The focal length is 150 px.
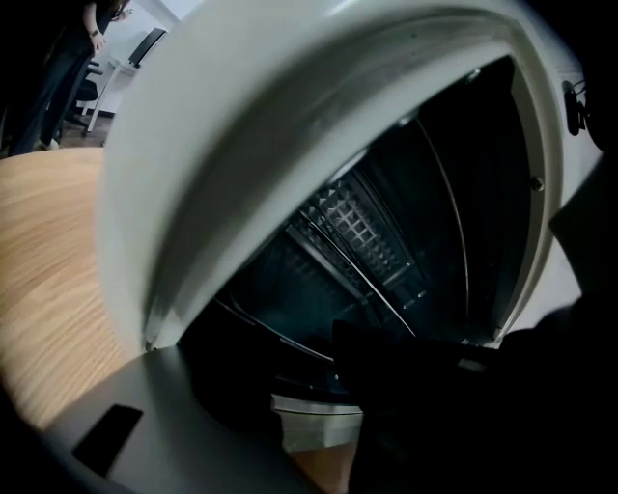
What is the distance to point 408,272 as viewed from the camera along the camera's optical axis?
31.1cm

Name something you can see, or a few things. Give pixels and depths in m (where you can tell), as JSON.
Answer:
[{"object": "diamond-patterned panel", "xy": [362, 227], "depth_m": 0.279}, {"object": "tray", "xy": [281, 333]}]

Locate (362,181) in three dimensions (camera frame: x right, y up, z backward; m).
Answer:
(0.101, 0.121, -0.241)

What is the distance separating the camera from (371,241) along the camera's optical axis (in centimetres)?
29.3

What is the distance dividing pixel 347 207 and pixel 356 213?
23 millimetres

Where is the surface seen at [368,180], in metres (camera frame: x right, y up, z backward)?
(0.111, 0.123, -0.239)

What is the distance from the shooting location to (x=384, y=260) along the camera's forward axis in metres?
0.314

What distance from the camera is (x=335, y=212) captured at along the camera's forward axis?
0.266 m

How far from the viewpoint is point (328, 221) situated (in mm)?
273

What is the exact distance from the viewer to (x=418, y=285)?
0.275m

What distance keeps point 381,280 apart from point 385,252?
2.93 inches

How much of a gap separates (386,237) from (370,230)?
45 mm

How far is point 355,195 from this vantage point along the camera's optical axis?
9.94 inches

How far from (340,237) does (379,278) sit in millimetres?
151

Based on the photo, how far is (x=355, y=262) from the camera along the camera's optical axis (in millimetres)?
297
